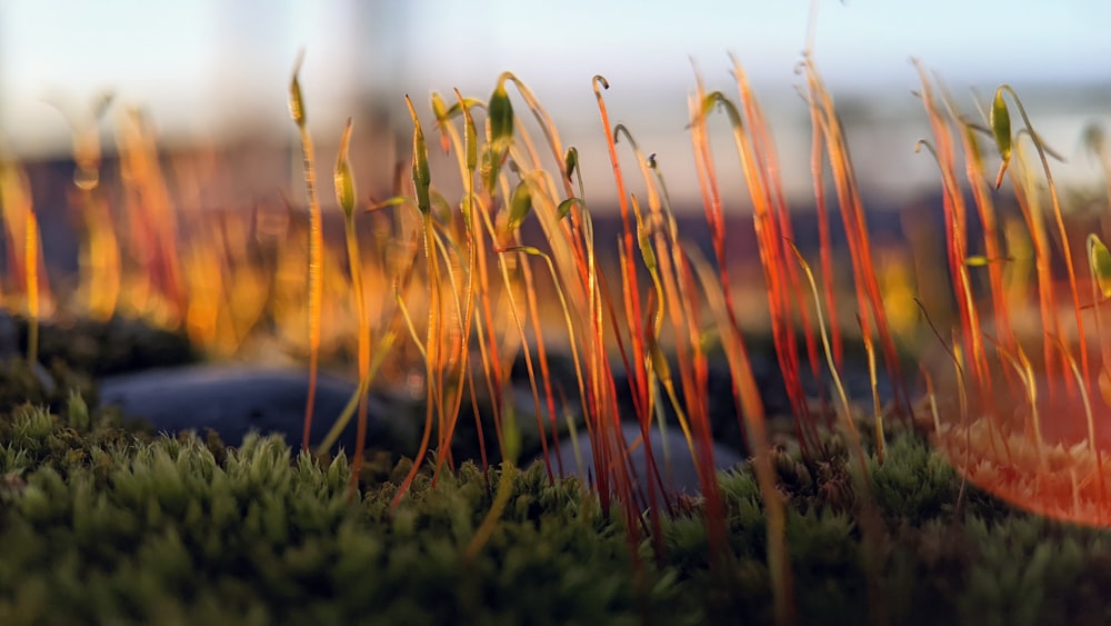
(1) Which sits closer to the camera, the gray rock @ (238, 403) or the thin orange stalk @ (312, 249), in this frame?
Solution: the thin orange stalk
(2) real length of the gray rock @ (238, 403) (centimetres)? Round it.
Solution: 2 cm
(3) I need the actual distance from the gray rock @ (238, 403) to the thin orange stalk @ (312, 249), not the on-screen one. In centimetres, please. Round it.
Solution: 3 cm
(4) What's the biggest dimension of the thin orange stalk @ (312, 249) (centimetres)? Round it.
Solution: 2 cm
